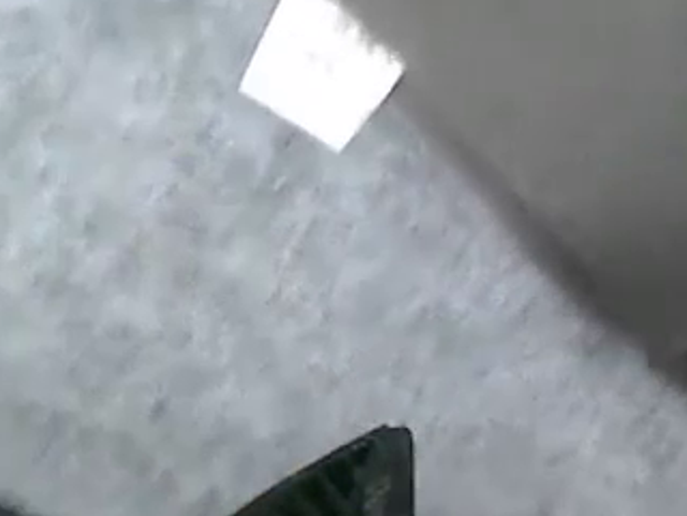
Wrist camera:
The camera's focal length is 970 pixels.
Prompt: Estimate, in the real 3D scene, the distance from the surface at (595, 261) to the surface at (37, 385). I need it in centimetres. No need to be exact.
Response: 10

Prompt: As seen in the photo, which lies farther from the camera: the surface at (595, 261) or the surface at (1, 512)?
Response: surface at (1, 512)

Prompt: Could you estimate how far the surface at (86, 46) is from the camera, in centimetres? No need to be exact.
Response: 15

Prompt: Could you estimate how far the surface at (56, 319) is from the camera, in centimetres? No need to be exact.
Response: 17

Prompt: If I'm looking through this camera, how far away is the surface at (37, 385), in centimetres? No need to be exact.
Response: 18

